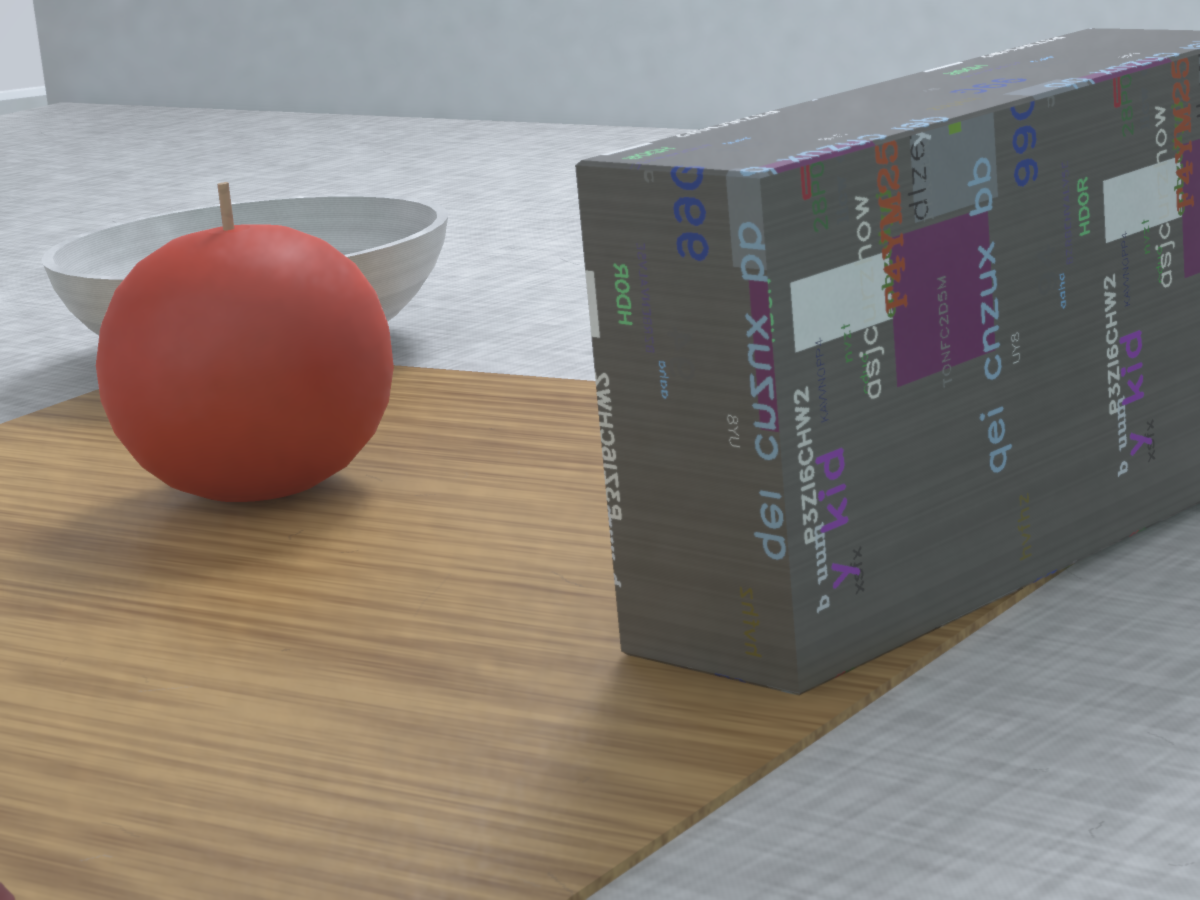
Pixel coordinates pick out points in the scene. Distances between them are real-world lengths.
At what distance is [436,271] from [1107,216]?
1.216 feet

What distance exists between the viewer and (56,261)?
2.481 ft

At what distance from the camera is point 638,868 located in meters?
0.416

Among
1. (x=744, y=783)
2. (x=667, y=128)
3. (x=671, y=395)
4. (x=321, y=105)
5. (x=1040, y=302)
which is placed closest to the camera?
(x=744, y=783)

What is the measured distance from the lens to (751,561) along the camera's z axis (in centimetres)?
47.2

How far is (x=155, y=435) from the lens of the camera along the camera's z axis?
598 mm

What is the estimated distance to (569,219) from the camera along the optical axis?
925 millimetres

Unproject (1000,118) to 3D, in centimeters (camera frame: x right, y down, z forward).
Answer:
(7.0, -5.8, 49.3)

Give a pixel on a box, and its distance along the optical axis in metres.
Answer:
(895, 350), 0.480 metres

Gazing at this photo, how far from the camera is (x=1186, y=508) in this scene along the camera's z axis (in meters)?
0.553

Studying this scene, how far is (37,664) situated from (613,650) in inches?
4.34

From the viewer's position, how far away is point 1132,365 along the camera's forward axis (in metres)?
0.532

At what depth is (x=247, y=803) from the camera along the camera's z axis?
44.9 cm

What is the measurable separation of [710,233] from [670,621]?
7.2cm

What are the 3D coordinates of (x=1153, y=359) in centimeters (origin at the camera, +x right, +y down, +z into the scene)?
(10.6, -1.7, 53.7)

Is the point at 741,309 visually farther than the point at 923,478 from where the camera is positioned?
No

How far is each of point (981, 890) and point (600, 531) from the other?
192 millimetres

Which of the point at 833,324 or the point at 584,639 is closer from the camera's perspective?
the point at 833,324
